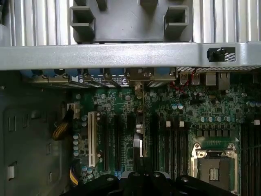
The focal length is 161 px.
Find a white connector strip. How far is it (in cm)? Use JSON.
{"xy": [92, 139], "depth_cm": 25.7}
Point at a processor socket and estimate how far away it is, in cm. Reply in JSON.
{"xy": [212, 164], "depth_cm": 25.8}
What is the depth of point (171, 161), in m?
0.260
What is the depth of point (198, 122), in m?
0.260
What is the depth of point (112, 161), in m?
0.263
